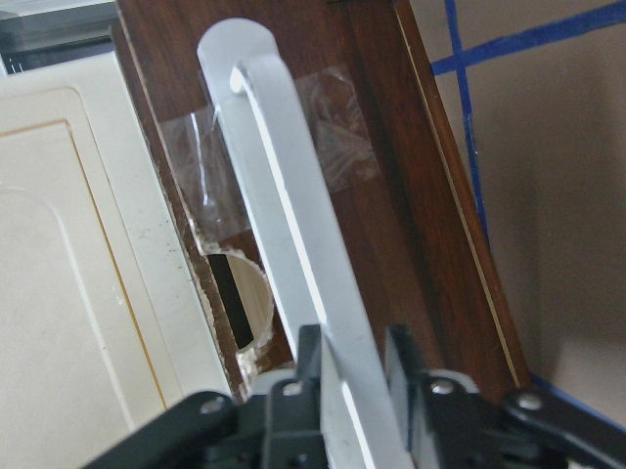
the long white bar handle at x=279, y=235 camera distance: 6.7 inches.
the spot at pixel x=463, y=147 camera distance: 13.0 inches.
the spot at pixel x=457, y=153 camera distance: 13.3 inches.
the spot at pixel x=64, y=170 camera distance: 10.8 inches.
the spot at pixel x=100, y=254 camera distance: 10.9 inches.
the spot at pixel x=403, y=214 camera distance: 12.7 inches.
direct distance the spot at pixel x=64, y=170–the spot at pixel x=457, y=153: 10.3 inches.
